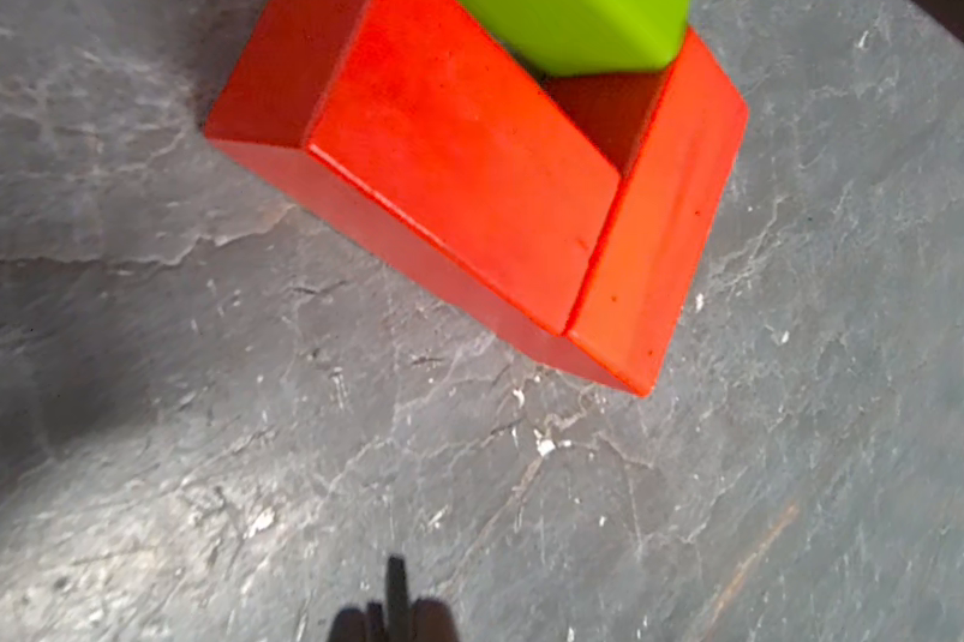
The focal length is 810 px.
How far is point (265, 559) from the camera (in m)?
0.134
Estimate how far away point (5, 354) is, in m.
0.105
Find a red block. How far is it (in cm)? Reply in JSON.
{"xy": [381, 112], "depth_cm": 10.3}
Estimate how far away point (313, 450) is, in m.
0.138
